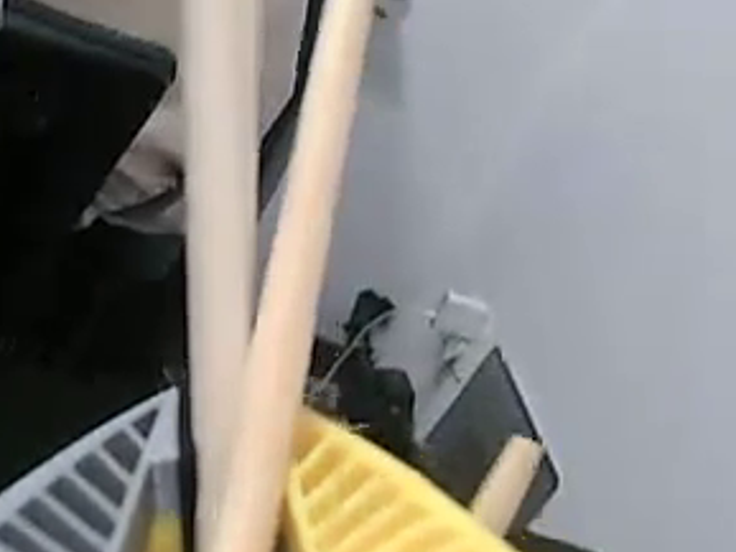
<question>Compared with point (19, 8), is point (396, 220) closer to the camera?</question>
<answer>no</answer>
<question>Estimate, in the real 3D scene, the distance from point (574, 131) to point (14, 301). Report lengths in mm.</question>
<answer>Close to 872 mm.</answer>
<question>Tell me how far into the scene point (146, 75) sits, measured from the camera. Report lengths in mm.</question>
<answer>I'd say 447 mm.</answer>
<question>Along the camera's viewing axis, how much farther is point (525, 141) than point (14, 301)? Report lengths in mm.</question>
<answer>Point (525, 141) is farther by 837 mm.</answer>
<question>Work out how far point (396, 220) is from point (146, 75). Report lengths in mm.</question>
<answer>They're about 1010 mm apart.</answer>
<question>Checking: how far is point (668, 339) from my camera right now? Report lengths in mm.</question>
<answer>Looks like 1079 mm.</answer>
